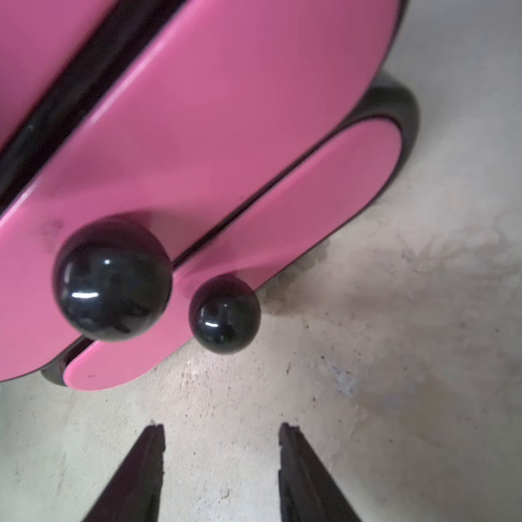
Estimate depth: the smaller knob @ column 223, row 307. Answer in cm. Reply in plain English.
The z-distance from the camera to the smaller knob @ column 223, row 307 is 12.0 centimetres.

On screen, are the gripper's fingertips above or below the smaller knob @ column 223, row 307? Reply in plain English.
In the photo, the gripper's fingertips are below the smaller knob @ column 223, row 307.

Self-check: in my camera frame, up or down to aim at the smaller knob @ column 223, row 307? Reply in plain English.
For the fingers to point right at the smaller knob @ column 223, row 307, the wrist-cam view says move up.

